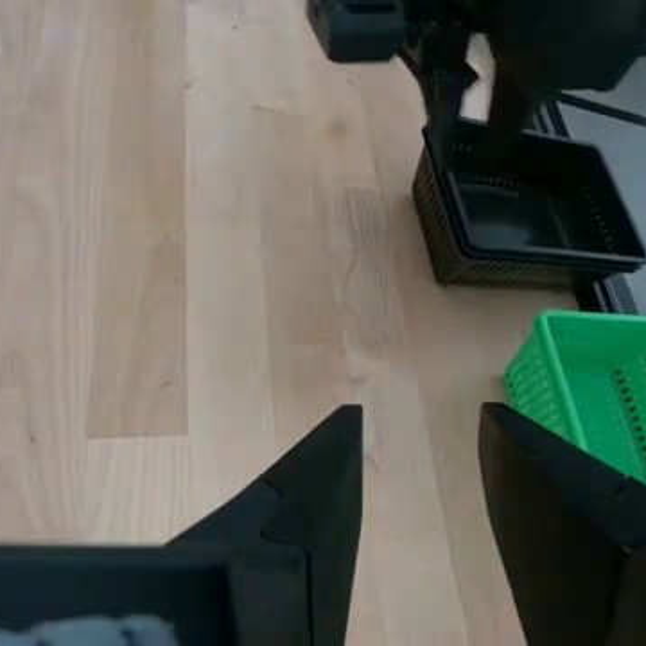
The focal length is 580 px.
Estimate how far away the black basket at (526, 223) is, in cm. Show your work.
Actual size ~ 16.0 cm
Edge pixels: (414, 202), (624, 209)
Size in pixels = sqrt((624 - 414)**2 + (209 - 202)**2) = 210 px
Depth = focal length * actual size / size in pixels = 580 * 16.0 / 210 = 44.2 cm
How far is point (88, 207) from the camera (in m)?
0.34
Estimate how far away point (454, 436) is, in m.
0.36
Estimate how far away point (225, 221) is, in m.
0.37
